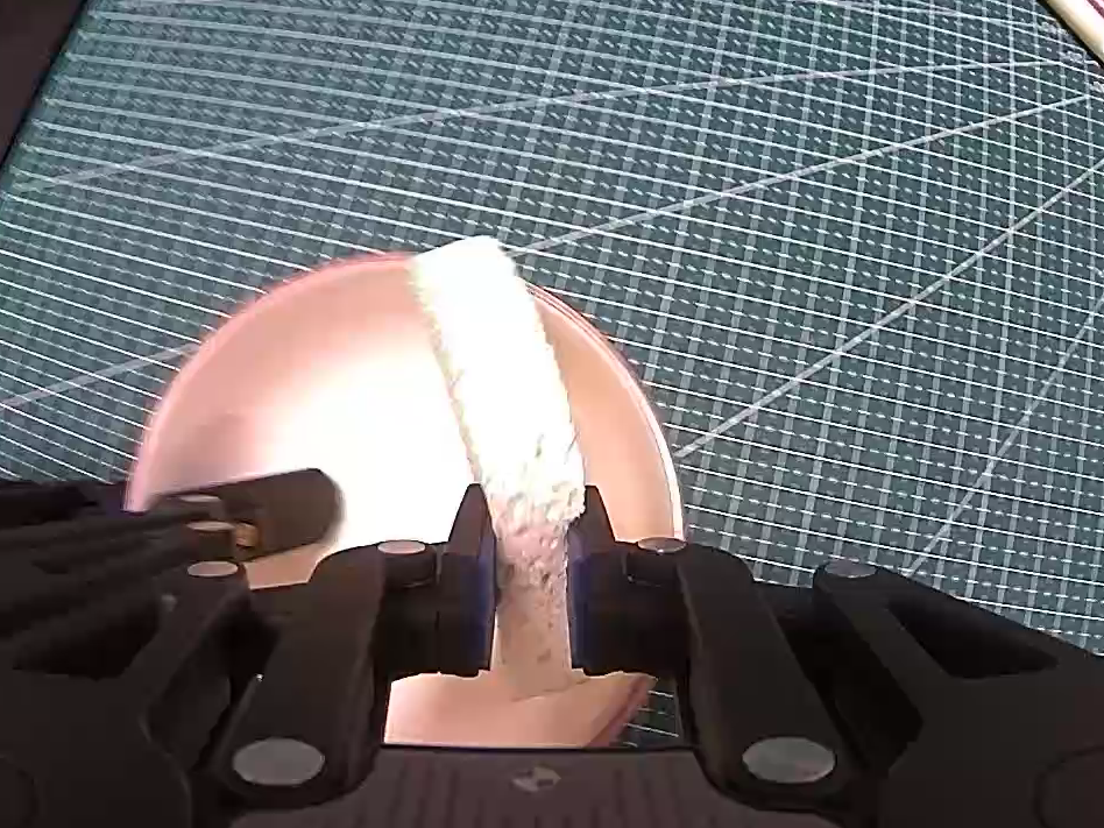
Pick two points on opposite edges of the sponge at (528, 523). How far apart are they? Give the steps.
Actual size ≈ 7.5 cm
Edge pixels: (469, 239), (563, 687)
Size in pixels = sqrt((563 - 469)^2 + (687 - 239)^2) = 458 px
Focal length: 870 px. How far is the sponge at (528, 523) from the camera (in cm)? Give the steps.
Depth = focal length * actual size / size in pixels = 870 * 7.5 / 458 = 14.2 cm
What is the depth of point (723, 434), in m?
0.223
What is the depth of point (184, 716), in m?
0.063
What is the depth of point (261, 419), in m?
0.185
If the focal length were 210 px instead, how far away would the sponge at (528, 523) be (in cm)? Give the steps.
Depth = focal length * actual size / size in pixels = 210 * 7.5 / 458 = 3.4 cm
